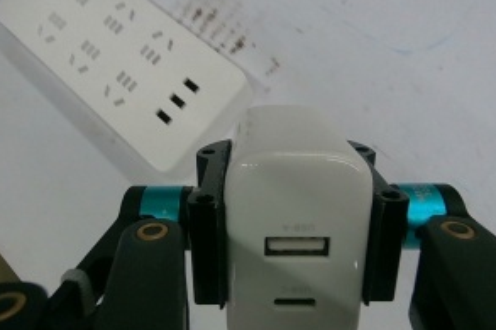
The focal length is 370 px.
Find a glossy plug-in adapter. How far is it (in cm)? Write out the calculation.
Location: (300, 180)
Opposite edges: (227, 229), (368, 229)
Span in the image = 368 - 227 = 141 px
Physical span ≈ 2.9 cm
Depth = focal length * physical span / span in the image = 370 * 2.9 / 141 = 7.6 cm
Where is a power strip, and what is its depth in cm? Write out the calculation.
Location: (165, 90)
Opposite edges: (82, 98), (161, 12)
Span in the image = sqrt((161 - 82)^2 + (98 - 12)^2) = 117 px
Physical span ≈ 8.4 cm
Depth = focal length * physical span / span in the image = 370 * 8.4 / 117 = 26.6 cm
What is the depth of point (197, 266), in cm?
8.0
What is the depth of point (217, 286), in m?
0.08
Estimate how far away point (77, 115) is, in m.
0.29
